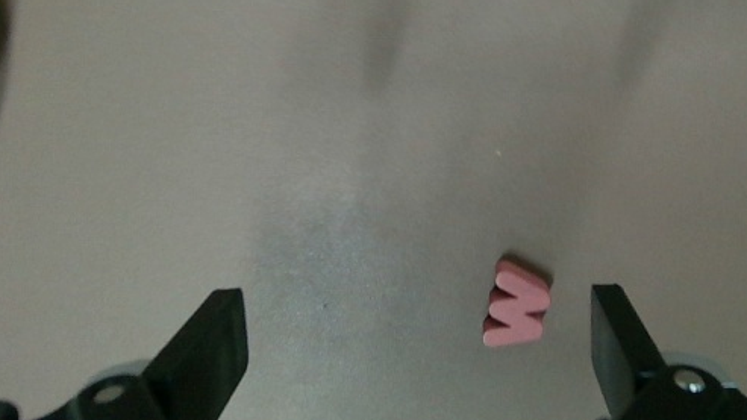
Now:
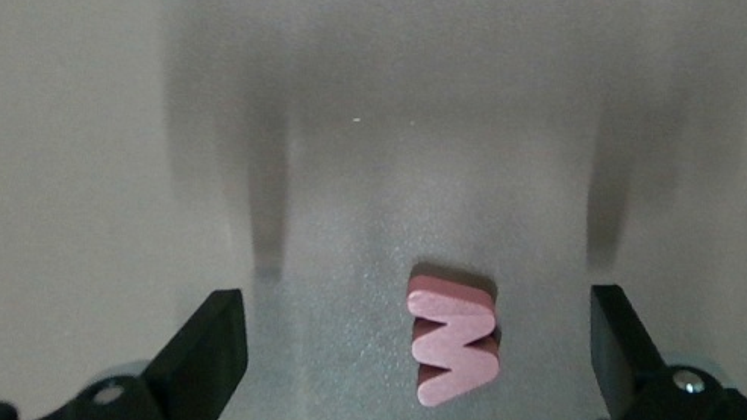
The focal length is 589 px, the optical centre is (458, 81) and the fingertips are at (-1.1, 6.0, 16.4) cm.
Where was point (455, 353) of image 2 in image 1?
[516, 316]
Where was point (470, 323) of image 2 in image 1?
[532, 300]
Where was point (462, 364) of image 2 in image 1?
[519, 325]
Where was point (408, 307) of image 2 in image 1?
[495, 280]
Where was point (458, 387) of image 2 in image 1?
[511, 338]
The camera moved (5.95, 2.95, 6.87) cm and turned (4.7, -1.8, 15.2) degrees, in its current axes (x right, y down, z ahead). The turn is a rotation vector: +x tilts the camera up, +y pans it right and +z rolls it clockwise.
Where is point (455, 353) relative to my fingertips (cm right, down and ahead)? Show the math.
Same point in image 1: (516, 316)
Lens distortion: small
Corrected for the turn = (516, 316) rotated by (-4.7, 1.8, -15.2) degrees = (606, 348)
Disparity in x = 606 − 455 = 151 px
Pixels from centre = 606 − 458 = 148 px
Depth = (focal length × move right − pixels from centre × move ahead) ÷ disparity = (589 × 5.95 − 148 × 6.87) ÷ 151 = (3504.55 − 1016.76) ÷ 151 = 2487.79 ÷ 151 = 16.5 cm
Right of the camera = (x − centre x) × depth ÷ focal length = (455 − 458) × 16.5 ÷ 589 = -0.1 cm
Down from the camera = (y − centre y) × depth ÷ focal length = (353 − 81) × 16.5 ÷ 589 = 7.6 cm
From the fingertips = (right, down, depth) − fingertips = (-0.1, 7.6, 16.5) − (-1.1, 6.0, 16.4) = (1.0, 1.6, 0.1) cm
If I closed now, would that point be between the fingertips? maybe
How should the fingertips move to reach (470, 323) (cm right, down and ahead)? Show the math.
Same point in image 1: (532, 300)
Lens distortion: small
Corrected for the turn = (532, 300) rotated by (-4.7, 1.8, -15.2) degrees = (617, 327)
Disparity in x = 617 − 470 = 147 px
Pixels from centre = 617 − 458 = 159 px
Depth = (focal length × move right − pixels from centre × move ahead) ÷ disparity = (589 × 5.95 − 159 × 6.87) ÷ 147 = (3504.55 − 1092.33) ÷ 147 = 2412.22 ÷ 147 = 16.4 cm
Right of the camera = (x − centre x) × depth ÷ focal length = (470 − 458) × 16.4 ÷ 589 = 0.3 cm
Down from the camera = (y − centre y) × depth ÷ focal length = (323 − 81) × 16.4 ÷ 589 = 6.7 cm
From the fingertips = (right, down, depth) − fingertips = (0.3, 6.7, 16.4) − (-1.1, 6.0, 16.4) = (1.4, 0.7, 0.0) cm
If I closed now, would that point be between the fingertips? yes
